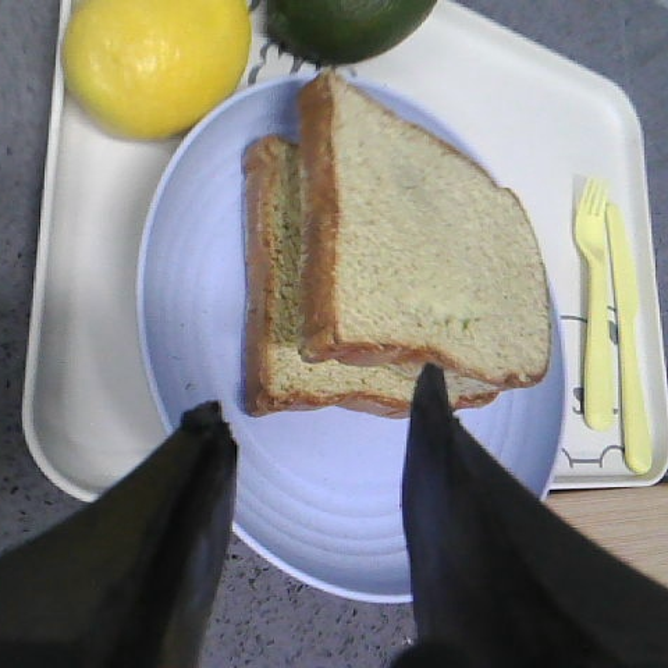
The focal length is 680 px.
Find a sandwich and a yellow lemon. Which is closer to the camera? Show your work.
Sandwich: pixel (420, 265), depth ≈ 26.7 cm
Yellow lemon: pixel (156, 54), depth ≈ 23.9 cm
Comparison: 23.9 < 26.7
Answer: yellow lemon
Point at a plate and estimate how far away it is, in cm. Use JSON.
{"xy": [350, 501], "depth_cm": 29.4}
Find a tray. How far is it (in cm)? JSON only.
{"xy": [85, 319], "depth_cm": 25.7}
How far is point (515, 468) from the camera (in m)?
0.330
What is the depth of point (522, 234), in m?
0.332
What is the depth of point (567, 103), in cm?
45.5
